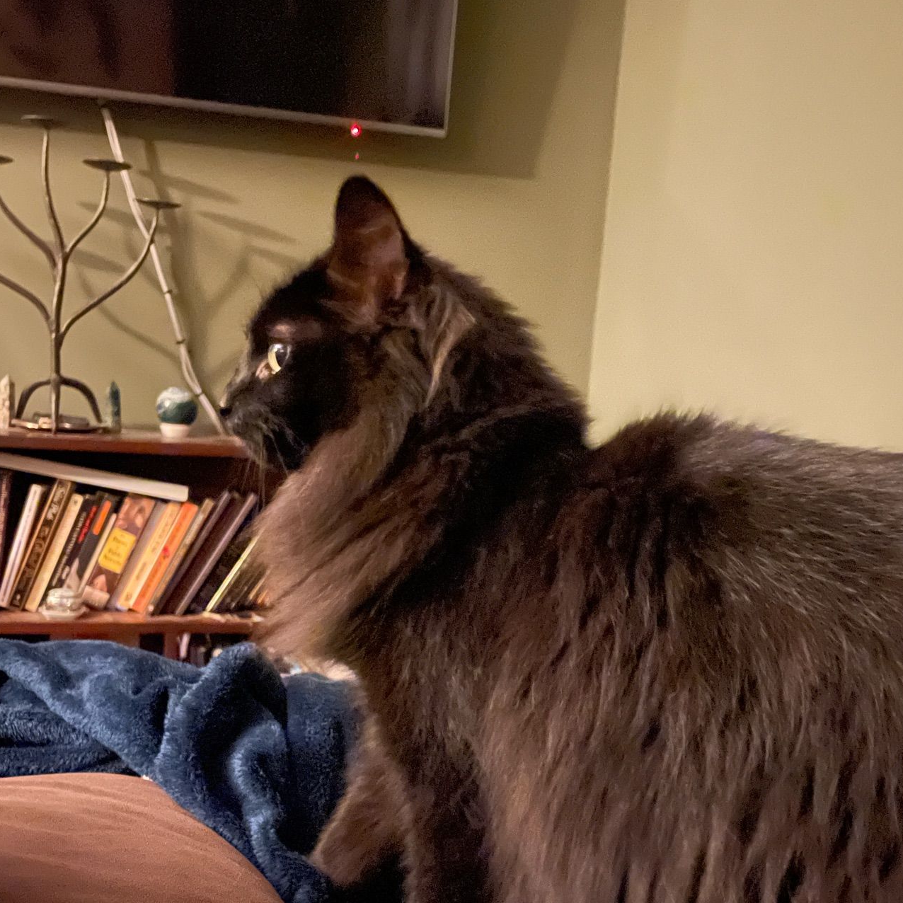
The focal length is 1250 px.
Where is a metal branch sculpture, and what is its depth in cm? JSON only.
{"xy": [59, 269], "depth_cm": 188.7}
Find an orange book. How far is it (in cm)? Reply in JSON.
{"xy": [165, 556], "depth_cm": 188.8}
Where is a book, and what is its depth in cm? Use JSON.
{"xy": [70, 471], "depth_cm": 188.5}
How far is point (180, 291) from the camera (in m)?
2.073
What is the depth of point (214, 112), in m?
1.990
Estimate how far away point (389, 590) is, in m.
1.035
